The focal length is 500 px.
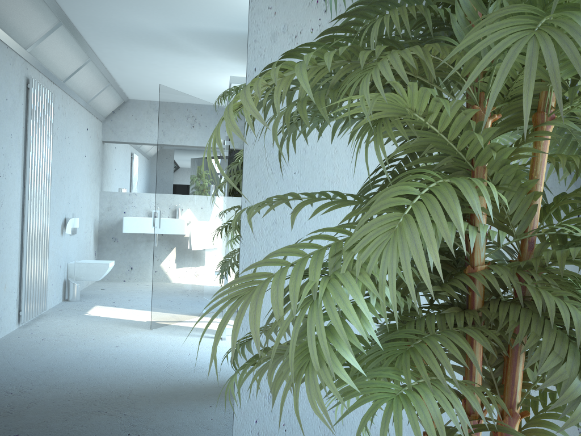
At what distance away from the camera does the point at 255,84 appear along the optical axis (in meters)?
0.66

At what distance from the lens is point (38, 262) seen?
1777 mm

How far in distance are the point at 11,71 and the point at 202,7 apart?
709 millimetres

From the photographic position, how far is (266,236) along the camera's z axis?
6.18ft

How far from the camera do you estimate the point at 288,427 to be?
1904 millimetres

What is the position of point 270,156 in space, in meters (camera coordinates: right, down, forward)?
(-0.08, -0.23, 1.88)

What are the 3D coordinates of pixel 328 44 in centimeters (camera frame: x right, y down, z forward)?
(7, -31, 91)

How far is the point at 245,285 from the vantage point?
688 millimetres

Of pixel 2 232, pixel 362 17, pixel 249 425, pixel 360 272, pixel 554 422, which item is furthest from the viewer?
pixel 554 422

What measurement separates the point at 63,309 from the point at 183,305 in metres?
0.42

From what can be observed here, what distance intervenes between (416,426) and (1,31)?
1.86 meters

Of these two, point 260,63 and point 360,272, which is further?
point 260,63

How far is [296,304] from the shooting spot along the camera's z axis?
0.63m

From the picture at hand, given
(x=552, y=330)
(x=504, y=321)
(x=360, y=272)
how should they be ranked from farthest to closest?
(x=504, y=321), (x=552, y=330), (x=360, y=272)

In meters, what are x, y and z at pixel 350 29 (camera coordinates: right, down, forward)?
(0.13, -0.40, 1.06)

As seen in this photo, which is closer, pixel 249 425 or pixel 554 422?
pixel 249 425

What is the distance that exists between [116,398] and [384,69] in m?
1.63

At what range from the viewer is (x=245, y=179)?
1.87m

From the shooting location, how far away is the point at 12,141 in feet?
5.77

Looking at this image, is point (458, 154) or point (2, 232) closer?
point (458, 154)

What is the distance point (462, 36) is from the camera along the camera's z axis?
811 millimetres

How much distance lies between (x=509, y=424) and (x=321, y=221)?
1.16 m

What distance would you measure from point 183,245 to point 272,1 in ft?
3.17
